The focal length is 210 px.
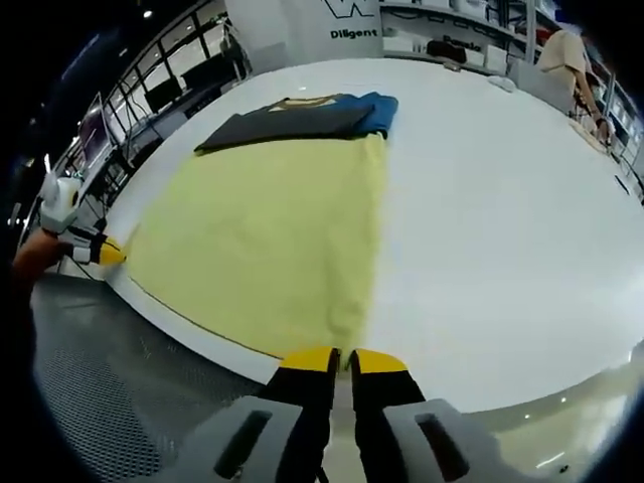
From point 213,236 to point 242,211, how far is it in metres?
0.038

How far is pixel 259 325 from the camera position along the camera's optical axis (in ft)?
0.440

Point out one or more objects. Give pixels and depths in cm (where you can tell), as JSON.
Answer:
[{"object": "person", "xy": [570, 59]}, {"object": "blue folded garment", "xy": [374, 108], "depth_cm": 25.1}, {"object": "yellow garment", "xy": [263, 243], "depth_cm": 17.0}, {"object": "dark grey garment", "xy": [281, 127], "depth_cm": 27.4}]

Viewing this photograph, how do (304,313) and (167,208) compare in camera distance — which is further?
(167,208)

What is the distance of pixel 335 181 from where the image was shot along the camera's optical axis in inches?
7.63

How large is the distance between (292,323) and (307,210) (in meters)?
0.096

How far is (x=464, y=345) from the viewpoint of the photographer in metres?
0.107

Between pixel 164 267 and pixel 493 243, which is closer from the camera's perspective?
pixel 493 243

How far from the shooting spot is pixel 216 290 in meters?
0.153

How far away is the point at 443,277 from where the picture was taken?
13.3cm

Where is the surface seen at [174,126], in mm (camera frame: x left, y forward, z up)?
(1653, 1430, 1313)

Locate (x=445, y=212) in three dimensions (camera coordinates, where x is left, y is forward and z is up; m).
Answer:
(-0.094, 0.160, 0.034)

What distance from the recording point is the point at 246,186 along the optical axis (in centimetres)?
21.4

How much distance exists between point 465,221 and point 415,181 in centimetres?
6.1

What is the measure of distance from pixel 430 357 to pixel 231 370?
0.131 m

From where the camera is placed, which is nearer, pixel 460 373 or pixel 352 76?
pixel 460 373

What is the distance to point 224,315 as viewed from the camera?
0.141 meters

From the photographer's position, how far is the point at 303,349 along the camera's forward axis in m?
0.122
